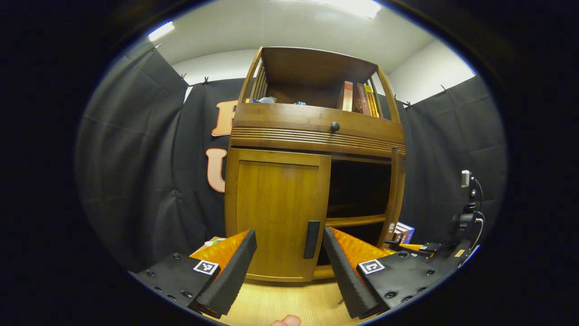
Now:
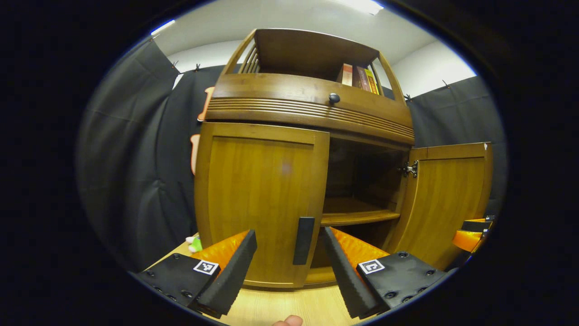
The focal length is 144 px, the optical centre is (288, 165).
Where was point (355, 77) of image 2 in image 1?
[355, 95]
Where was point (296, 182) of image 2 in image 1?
[306, 195]
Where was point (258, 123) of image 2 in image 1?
[275, 150]
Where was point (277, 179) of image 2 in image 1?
[291, 194]
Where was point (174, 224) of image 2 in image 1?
[191, 230]
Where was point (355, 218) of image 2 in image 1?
[353, 221]
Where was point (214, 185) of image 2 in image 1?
[242, 199]
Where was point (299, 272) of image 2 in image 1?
[308, 267]
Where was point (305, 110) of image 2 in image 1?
[311, 138]
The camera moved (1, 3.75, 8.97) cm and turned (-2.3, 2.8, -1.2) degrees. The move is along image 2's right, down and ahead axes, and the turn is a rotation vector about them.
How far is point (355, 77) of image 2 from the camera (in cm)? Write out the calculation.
Match in image 1: (355, 95)
Lens distortion: too large to triangulate
Depth by eye ≈ 46.9 cm
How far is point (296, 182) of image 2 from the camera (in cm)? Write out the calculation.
Match in image 1: (306, 195)
Lens distortion: small
Without the rotation = (306, 195) rotated by (2.3, -2.8, 1.2) degrees = (298, 189)
Disparity in y = 189 − 182 = 7 px, too small to triangulate
Depth by eye ≈ 28.7 cm
